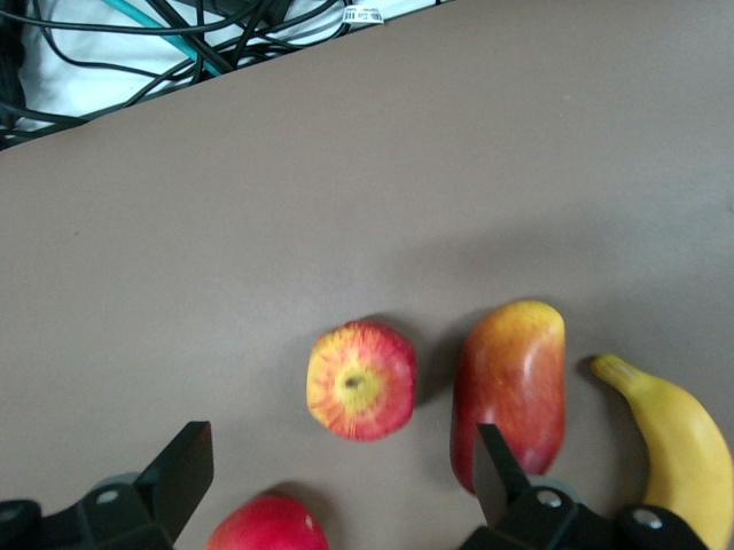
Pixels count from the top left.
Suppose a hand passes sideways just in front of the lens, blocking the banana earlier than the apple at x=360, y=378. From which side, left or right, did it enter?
Right.
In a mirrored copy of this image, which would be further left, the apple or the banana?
The banana.
